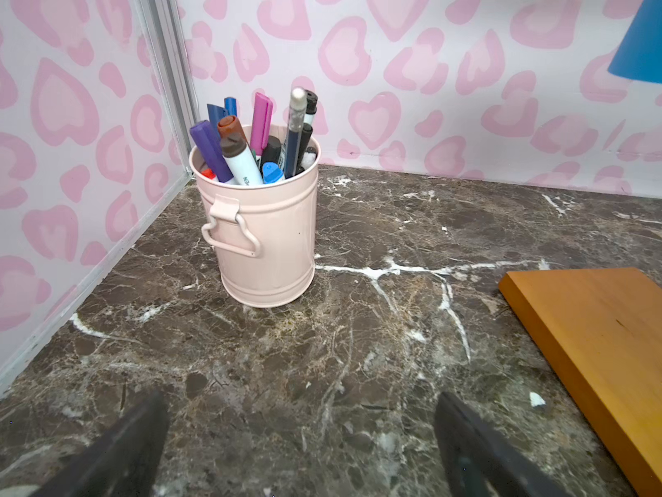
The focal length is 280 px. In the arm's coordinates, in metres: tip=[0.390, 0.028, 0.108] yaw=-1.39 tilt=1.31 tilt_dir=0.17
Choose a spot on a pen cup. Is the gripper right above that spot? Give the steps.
Pen cup: at (260, 228)
Going straight down, the gripper lands at: (297, 478)
Offset right in the image ≈ -0.026 m
Offset up in the image ≈ 0.112 m
Image right, in the arm's axes = (cos(yaw), sin(yaw)) = (cos(-1.39), sin(-1.39)) = (0.180, -0.984)
Image up, in the arm's axes = (-sin(yaw), cos(yaw)) = (0.984, 0.180)
Move = offset right × image right + offset up × image up = -0.026 × (0.180, -0.984) + 0.112 × (0.984, 0.180) = (0.106, 0.046) m
Target = tip + move = (0.390, 0.028) + (0.106, 0.046) = (0.496, 0.074) m
Distance to move = √(0.106² + 0.046²) = 0.116 m
Lined up (within 0.02 m)? 0.116 ≥ 0.02, so no
